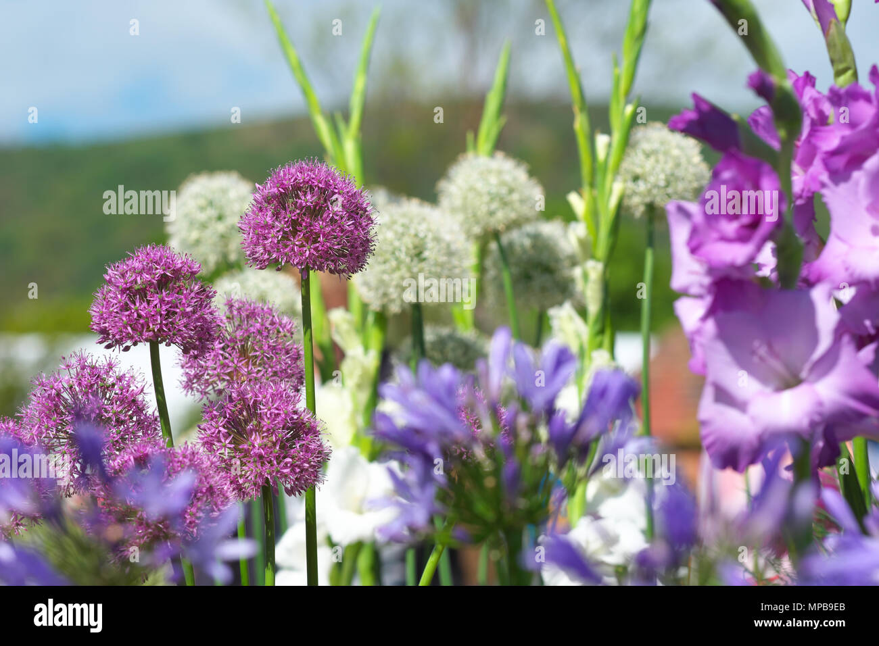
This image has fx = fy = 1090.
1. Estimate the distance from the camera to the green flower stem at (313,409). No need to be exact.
around 73 cm
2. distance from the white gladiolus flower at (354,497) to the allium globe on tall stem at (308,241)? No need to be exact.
around 36 cm
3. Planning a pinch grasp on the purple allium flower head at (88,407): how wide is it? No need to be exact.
around 9 cm
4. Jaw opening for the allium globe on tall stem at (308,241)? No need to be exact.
around 8 cm
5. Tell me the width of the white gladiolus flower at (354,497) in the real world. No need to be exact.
around 9 cm
